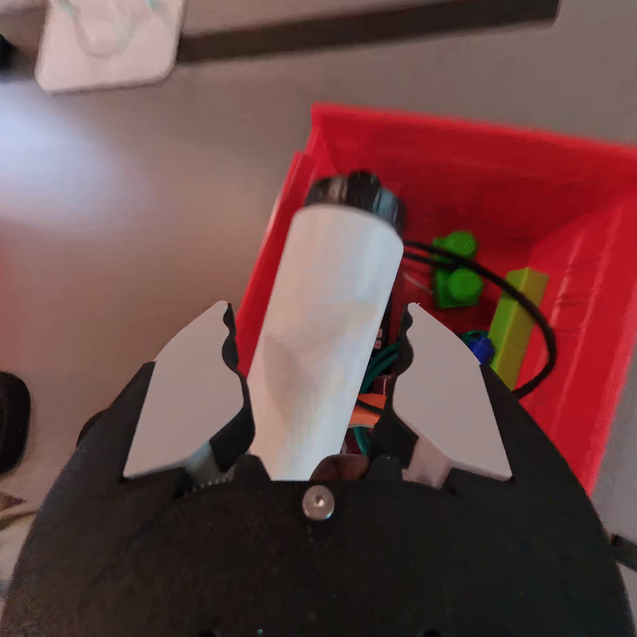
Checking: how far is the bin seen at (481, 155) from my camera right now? 17.7 centimetres.
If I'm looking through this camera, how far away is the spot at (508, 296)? 21.3 centimetres.
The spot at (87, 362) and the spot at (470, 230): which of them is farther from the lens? The spot at (87, 362).
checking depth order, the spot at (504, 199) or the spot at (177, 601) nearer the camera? The spot at (177, 601).
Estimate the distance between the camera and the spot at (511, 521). 5.1 centimetres.
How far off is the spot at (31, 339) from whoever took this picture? 34.9 centimetres.
